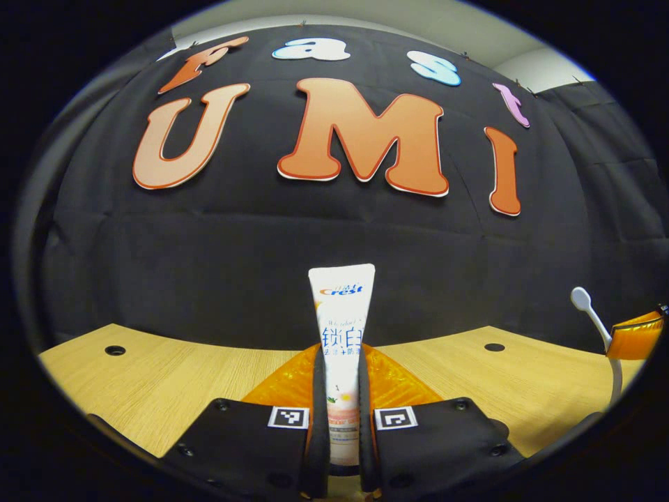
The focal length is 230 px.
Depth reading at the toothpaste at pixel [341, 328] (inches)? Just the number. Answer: 4.5
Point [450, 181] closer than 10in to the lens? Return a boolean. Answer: false
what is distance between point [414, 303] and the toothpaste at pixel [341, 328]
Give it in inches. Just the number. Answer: 17.1
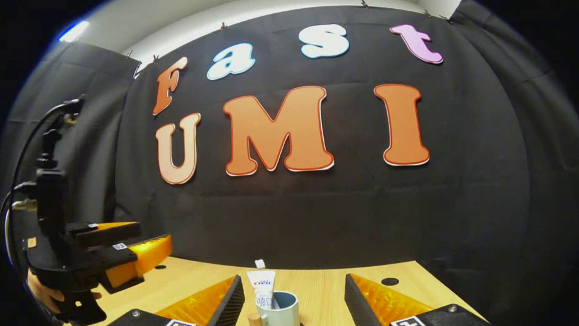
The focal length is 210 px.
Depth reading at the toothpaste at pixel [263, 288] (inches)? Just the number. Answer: 10.7
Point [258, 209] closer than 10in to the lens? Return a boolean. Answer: false
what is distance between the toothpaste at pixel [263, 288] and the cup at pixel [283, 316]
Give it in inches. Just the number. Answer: 2.6
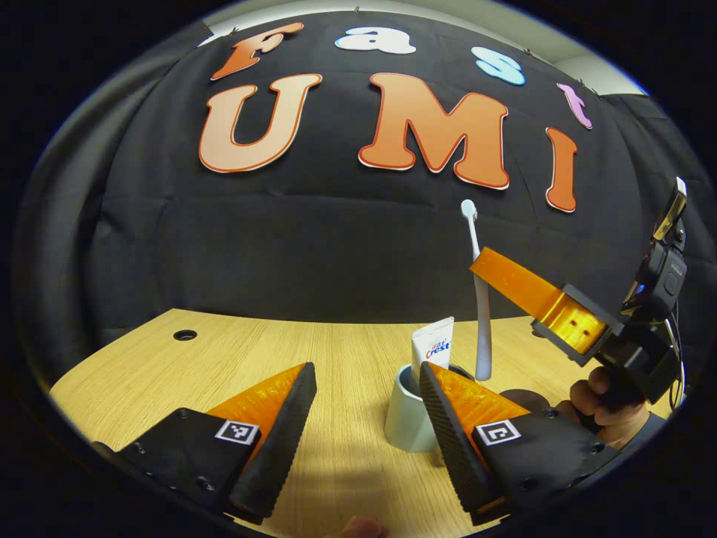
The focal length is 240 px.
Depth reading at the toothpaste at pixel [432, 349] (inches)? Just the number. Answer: 6.9
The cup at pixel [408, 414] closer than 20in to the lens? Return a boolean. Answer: true
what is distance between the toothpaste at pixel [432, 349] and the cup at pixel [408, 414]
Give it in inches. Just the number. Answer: 3.3
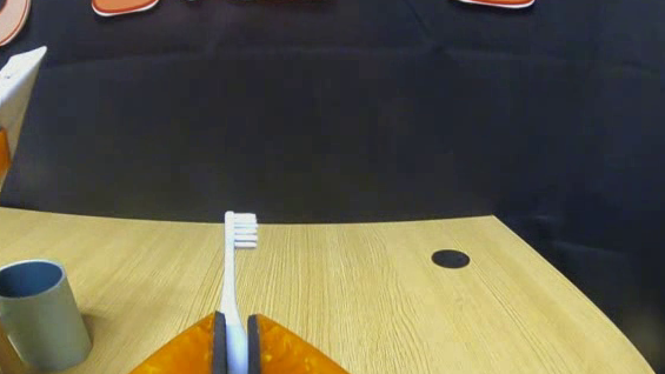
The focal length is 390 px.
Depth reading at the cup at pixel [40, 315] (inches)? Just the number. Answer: 7.9
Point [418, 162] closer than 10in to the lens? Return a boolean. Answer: false
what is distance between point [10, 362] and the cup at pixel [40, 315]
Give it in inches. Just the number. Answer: 2.8
